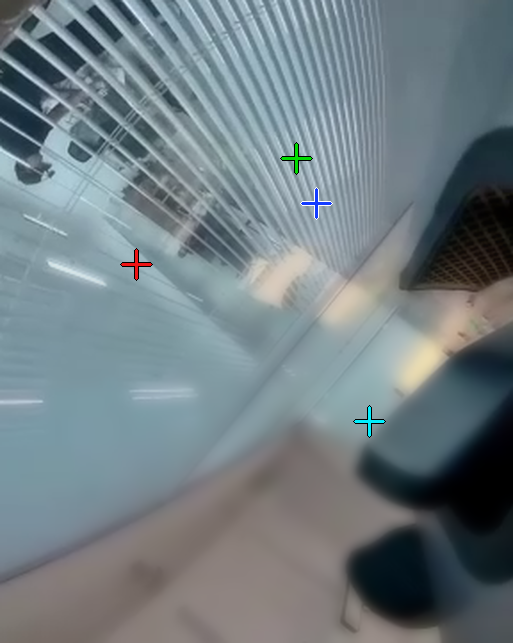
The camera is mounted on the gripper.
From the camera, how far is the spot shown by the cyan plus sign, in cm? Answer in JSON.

{"estimate_cm": 368}

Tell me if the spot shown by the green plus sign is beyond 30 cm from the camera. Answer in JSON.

{"estimate": true}

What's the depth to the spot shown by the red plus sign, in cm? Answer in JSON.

{"estimate_cm": 37}

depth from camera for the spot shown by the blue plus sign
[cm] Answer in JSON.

{"estimate_cm": 60}

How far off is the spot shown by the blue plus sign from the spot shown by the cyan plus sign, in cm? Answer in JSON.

{"estimate_cm": 388}

